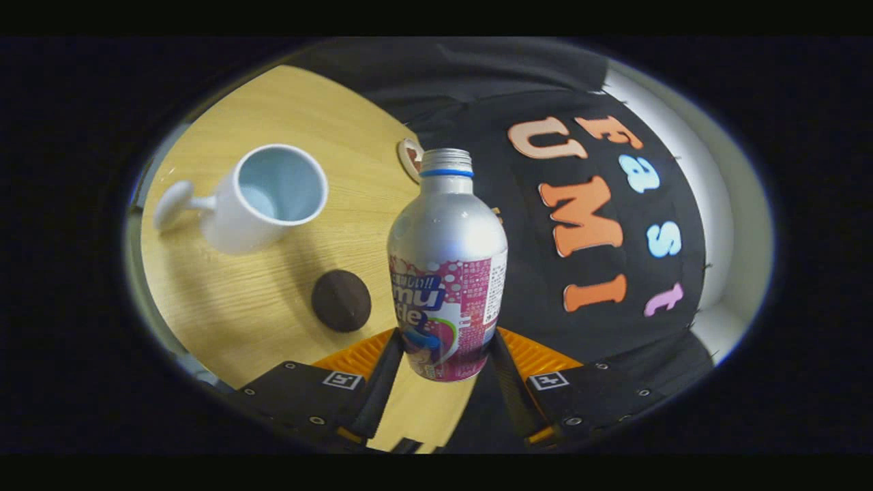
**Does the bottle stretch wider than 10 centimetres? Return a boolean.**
false

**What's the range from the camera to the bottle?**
9.9 centimetres from the camera.

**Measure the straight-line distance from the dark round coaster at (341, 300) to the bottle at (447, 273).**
~22.3 centimetres

